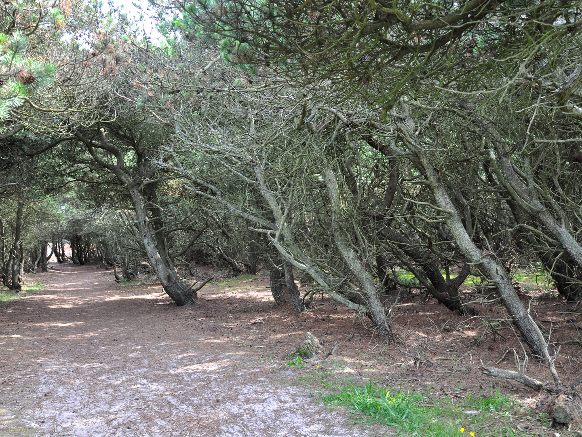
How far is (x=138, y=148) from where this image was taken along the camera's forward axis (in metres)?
11.7

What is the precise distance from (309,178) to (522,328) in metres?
3.97

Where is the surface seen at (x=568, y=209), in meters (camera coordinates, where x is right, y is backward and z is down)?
(4.16, -6.46, -0.14)

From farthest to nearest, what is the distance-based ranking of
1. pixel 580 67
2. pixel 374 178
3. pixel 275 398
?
1. pixel 374 178
2. pixel 275 398
3. pixel 580 67

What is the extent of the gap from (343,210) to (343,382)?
3.02 meters

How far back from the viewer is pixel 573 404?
13.2 ft

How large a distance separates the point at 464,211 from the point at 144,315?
28.9 ft

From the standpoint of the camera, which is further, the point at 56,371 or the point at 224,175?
the point at 224,175

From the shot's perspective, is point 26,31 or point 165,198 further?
point 165,198

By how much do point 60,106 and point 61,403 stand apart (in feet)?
16.7

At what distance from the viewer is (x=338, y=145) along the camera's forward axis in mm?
7317

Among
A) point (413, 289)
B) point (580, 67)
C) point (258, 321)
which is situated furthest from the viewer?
point (413, 289)

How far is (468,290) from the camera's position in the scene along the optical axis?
435 inches

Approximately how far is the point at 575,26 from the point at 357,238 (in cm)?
524

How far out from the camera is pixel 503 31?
4007 millimetres

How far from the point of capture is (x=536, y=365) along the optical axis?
5.61 meters

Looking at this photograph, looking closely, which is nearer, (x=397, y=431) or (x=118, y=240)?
(x=397, y=431)

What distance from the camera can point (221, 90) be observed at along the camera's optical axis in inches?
252

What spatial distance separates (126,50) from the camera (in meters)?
7.53

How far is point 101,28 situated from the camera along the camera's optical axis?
22.5 ft

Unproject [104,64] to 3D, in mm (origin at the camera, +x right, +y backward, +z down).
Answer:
(-3121, -7146, -2578)

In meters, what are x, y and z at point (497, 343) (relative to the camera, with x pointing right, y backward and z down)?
(3.22, -6.72, 1.95)

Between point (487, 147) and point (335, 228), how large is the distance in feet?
9.14
